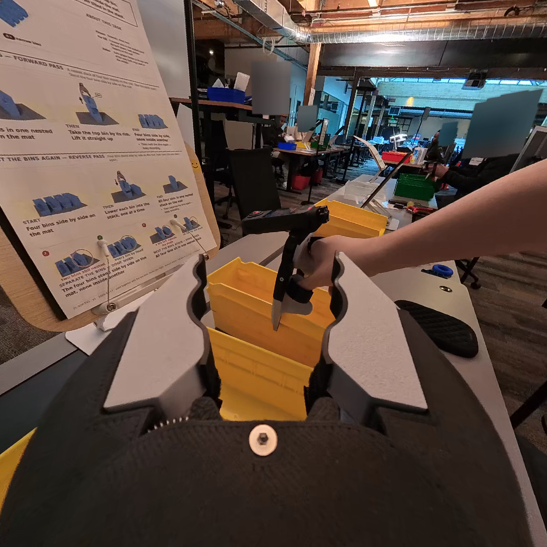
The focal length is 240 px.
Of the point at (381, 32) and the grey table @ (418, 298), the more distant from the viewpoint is the point at (381, 32).
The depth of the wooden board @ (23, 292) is 26.4 centimeters.
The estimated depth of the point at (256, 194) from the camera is 120.7 centimeters.
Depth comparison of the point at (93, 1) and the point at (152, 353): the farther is the point at (93, 1).
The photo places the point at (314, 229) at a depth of 32.1 centimeters.
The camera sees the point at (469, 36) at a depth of 412.6 centimeters.
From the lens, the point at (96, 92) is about 32.3 centimeters away.
